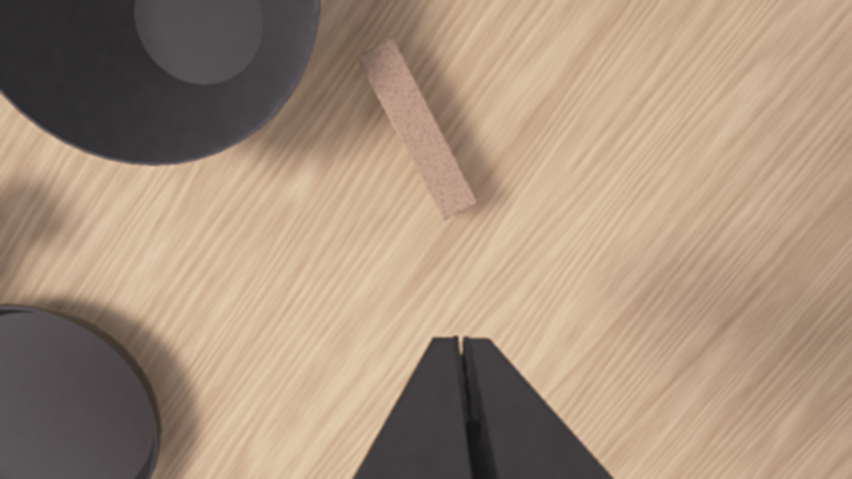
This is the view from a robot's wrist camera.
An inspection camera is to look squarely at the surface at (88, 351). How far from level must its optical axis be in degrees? 90
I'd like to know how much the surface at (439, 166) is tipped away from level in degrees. 0
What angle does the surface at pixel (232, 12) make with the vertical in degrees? 90
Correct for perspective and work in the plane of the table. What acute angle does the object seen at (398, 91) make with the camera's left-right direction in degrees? 62
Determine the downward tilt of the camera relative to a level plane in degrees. 79
